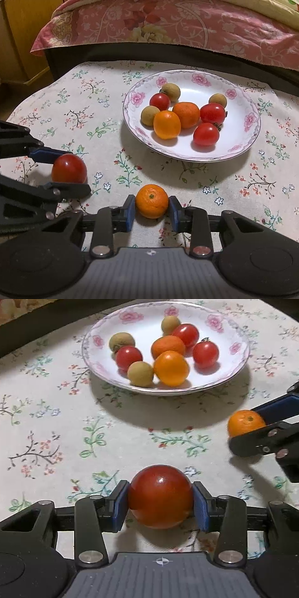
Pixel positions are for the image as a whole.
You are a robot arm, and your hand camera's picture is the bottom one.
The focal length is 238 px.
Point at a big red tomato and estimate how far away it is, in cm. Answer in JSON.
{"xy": [160, 497], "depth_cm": 12.2}
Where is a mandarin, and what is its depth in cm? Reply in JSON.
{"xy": [244, 422], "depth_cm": 17.6}
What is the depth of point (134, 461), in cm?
18.7
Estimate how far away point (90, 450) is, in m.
0.19
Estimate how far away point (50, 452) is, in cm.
18.9
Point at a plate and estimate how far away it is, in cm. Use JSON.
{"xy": [242, 357], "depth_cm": 21.6}
